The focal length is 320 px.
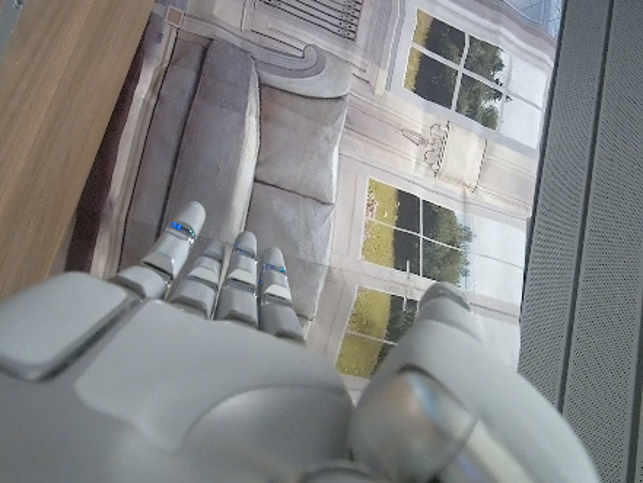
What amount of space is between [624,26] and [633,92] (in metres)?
0.31

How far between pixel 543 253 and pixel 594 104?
0.59 metres

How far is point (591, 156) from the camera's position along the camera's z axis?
138.4 cm

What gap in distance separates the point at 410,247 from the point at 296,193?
23.8cm

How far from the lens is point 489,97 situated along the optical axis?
0.74 metres

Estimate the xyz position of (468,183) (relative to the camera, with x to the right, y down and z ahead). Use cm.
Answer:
(31.0, -11.5, 73.3)

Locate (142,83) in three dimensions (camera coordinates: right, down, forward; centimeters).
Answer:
(-27.7, -22.4, 47.1)

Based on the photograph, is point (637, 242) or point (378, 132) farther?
point (637, 242)

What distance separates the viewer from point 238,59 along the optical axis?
53.0 cm

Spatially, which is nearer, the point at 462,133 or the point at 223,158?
the point at 223,158

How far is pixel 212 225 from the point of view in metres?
0.48

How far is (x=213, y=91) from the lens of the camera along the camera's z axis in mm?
512

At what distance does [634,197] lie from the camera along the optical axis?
4.055 feet

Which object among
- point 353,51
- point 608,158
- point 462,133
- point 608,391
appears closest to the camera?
point 353,51

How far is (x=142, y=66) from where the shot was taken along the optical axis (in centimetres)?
47.4

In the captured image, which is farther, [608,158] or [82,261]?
[608,158]

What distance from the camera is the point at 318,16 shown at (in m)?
0.60

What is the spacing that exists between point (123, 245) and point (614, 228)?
1.54 m

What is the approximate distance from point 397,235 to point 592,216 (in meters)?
1.11

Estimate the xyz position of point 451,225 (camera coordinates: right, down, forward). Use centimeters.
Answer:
(25.7, -3.0, 68.6)

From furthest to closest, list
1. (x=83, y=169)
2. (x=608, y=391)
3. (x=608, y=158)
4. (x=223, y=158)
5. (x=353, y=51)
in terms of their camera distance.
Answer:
(x=608, y=158) → (x=608, y=391) → (x=353, y=51) → (x=223, y=158) → (x=83, y=169)

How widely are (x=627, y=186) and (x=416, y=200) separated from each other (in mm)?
1076

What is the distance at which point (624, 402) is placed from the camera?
110.2cm
